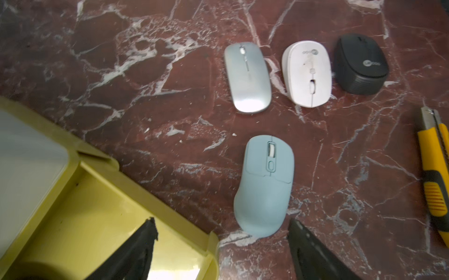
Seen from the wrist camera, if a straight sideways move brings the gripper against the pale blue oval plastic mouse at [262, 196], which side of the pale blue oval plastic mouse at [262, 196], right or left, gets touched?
left
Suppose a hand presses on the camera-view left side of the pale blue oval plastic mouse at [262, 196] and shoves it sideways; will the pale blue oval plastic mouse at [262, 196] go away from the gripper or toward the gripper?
away from the gripper
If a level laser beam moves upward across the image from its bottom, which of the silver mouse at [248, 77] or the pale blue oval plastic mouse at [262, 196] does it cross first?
the pale blue oval plastic mouse
